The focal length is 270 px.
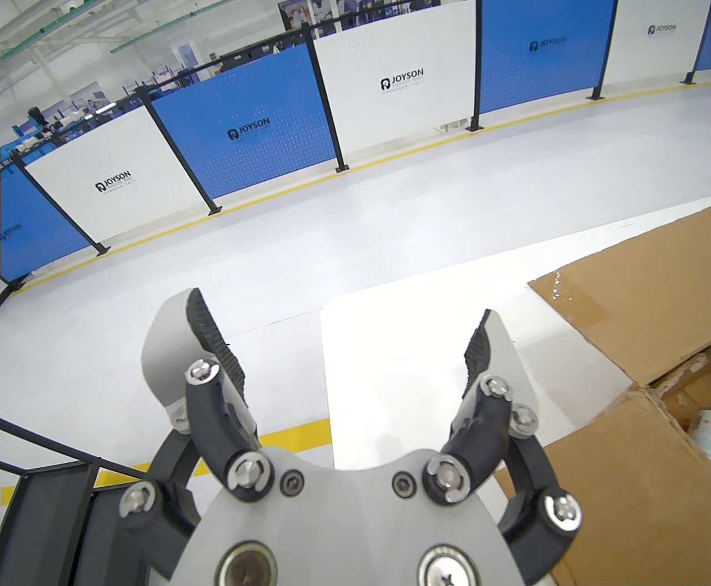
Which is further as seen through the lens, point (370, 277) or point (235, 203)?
point (235, 203)

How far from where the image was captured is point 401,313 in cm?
46.7

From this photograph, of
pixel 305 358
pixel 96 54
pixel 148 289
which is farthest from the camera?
pixel 96 54

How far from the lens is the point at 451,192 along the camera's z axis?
1956 mm

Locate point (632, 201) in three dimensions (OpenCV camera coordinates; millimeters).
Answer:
(1799, -607, 1516)

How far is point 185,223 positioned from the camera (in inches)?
107.02

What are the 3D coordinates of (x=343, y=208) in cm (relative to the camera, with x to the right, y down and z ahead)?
(-0.7, -72.4, 215.1)

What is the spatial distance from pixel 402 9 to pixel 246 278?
8.056 feet

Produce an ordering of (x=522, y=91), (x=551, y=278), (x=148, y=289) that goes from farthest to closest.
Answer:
1. (x=522, y=91)
2. (x=148, y=289)
3. (x=551, y=278)

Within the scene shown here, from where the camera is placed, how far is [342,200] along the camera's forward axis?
7.401 ft

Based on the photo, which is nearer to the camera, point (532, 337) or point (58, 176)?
point (532, 337)

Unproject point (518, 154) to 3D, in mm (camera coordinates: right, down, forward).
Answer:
(1446, -1192, 2125)

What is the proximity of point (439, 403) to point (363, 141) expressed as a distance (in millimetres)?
2746

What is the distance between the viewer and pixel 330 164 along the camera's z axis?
2693 millimetres

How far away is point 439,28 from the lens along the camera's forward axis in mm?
2034

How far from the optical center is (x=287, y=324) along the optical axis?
1.47m

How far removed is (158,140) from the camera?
225.9 centimetres

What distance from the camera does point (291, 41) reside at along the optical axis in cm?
201.3

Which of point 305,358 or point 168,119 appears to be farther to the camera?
point 168,119

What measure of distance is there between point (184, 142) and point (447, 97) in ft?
8.01

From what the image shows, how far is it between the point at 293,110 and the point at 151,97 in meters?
1.17

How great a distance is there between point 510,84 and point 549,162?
109.4 cm

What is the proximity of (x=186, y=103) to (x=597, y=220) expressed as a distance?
3118 millimetres
